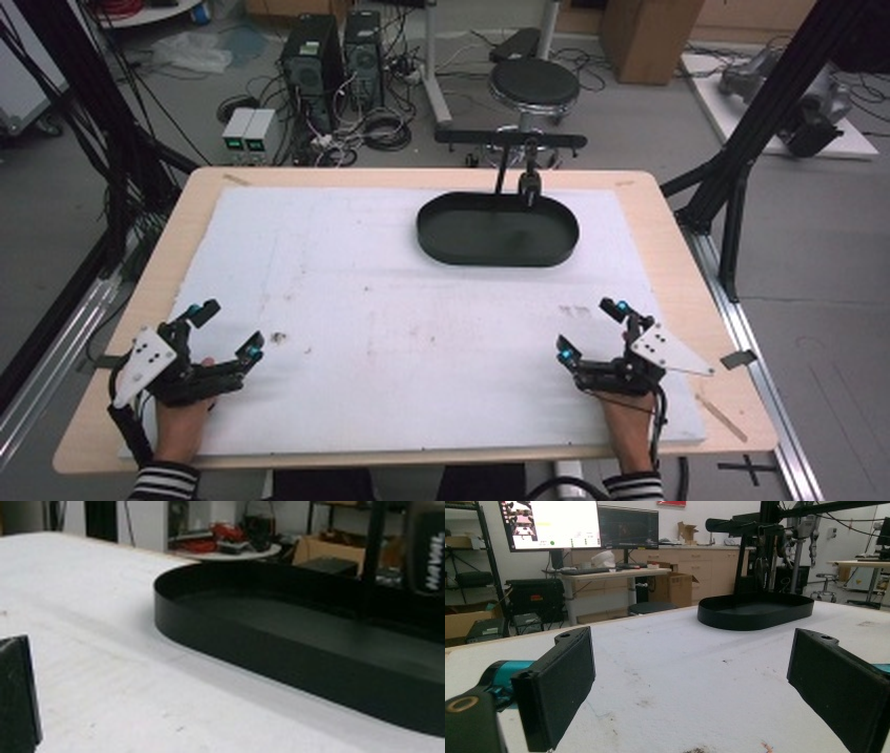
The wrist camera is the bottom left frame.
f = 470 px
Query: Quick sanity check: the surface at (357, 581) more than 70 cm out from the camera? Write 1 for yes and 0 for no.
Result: 0
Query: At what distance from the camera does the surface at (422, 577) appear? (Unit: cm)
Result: 35.0 cm.
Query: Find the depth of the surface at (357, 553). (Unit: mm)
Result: 2632 mm.
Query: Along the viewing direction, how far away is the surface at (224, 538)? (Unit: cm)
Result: 293.4 cm.
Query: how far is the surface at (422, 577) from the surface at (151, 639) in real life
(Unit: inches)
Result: 8.1 in.
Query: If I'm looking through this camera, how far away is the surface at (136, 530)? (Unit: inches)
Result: 98.1 in.
